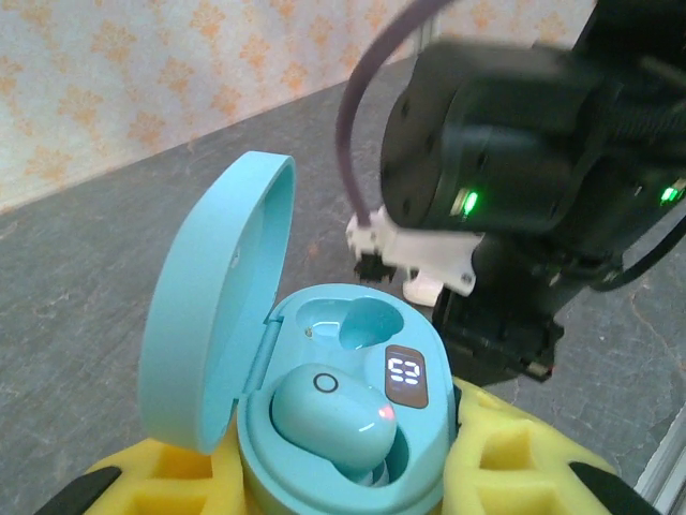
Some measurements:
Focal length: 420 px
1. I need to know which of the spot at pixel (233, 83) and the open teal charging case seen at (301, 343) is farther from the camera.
The spot at pixel (233, 83).
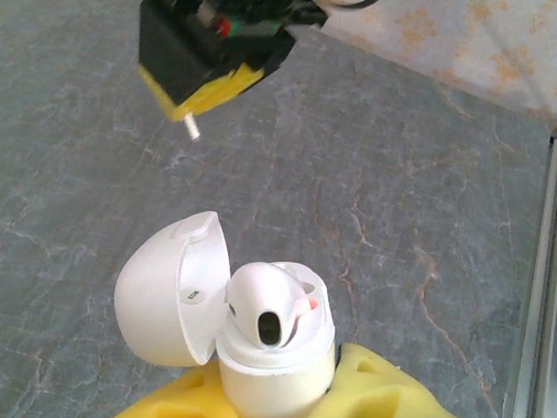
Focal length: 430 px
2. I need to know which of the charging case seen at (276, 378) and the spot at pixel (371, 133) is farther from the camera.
The spot at pixel (371, 133).
